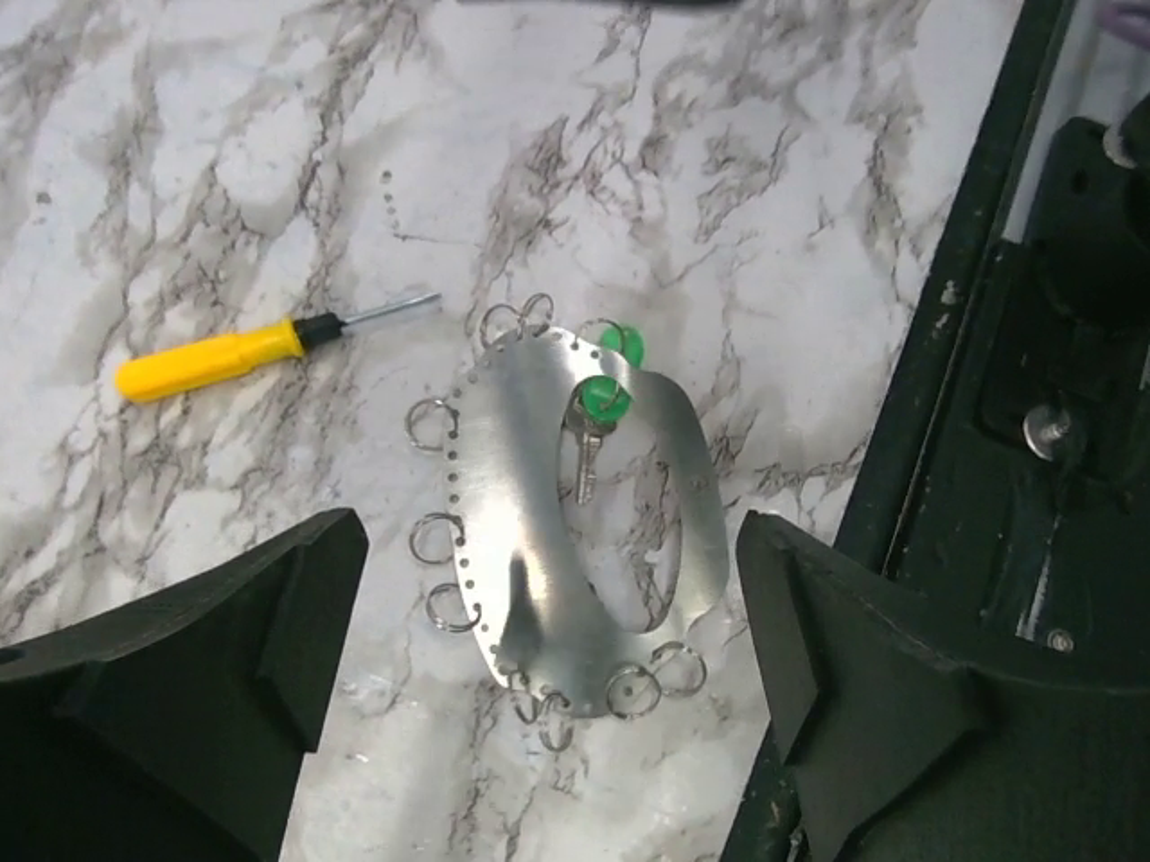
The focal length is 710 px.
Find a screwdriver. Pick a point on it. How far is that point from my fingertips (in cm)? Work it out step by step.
Where the fingertips would meet: pixel (548, 529), depth ≈ 14.9 cm
Screwdriver: pixel (182, 369), depth ≈ 30.9 cm
Ahead = object depth - fingertip depth = 30.9 - 14.9 = 16.0 cm
Right of the fingertips ≈ -16.9 cm
Down from the fingertips ≈ -5.0 cm
Distance = sqrt(ahead^2 + right^2 + down^2) = sqrt(16.0^2 + (-16.9)^2 + (-5.0)^2) = 23.8 cm
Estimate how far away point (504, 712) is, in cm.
29.2
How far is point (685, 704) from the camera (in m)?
0.298
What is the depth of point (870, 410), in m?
0.341
